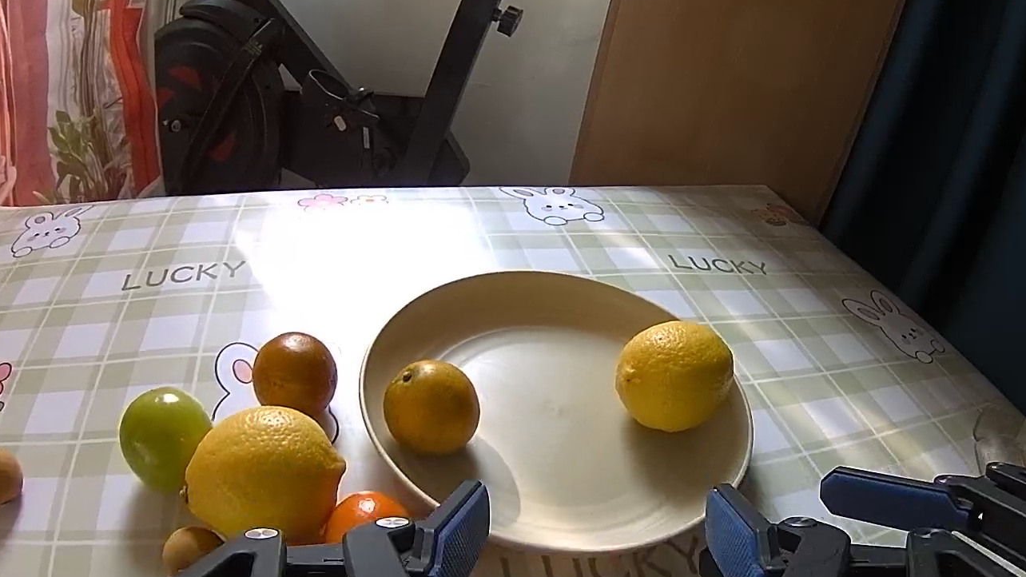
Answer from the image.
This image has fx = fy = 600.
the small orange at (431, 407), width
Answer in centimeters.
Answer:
Approximately 4 centimeters.
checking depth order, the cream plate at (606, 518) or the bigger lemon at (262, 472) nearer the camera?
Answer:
The bigger lemon sits closer.
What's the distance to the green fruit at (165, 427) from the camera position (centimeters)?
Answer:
Depth: 20 centimeters.
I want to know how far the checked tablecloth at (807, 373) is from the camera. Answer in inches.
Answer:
The checked tablecloth at (807, 373) sits about 15 inches away.
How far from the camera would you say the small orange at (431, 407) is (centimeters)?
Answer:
The depth is 24 centimeters.
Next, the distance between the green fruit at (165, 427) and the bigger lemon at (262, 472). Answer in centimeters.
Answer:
6 centimeters
